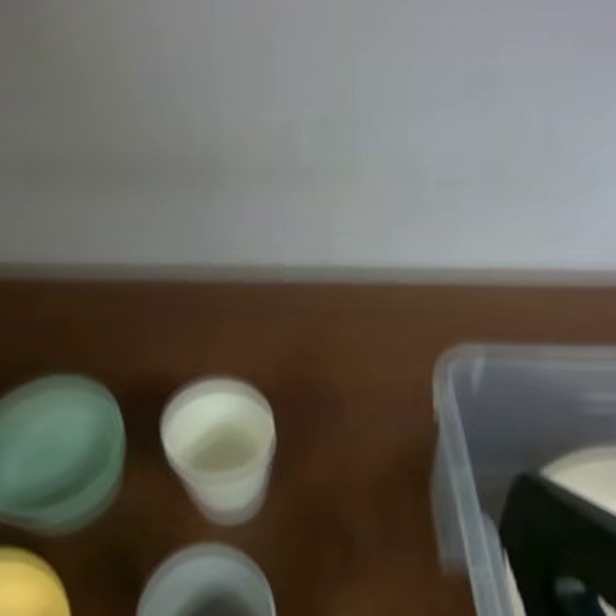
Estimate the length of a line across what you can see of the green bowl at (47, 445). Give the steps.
Real size ~ 12.4 cm
Opposite edges: (46, 377), (46, 531)
Size in pixels = 531 - 377 = 154 px
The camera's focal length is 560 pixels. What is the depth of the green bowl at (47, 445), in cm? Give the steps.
Depth = focal length * real size / size in pixels = 560 * 12.4 / 154 = 45.1 cm
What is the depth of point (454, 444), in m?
0.318
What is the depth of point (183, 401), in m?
0.400
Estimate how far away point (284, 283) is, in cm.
60.0
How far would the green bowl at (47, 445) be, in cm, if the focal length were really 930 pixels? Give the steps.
Depth = focal length * real size / size in pixels = 930 * 12.4 / 154 = 74.9 cm
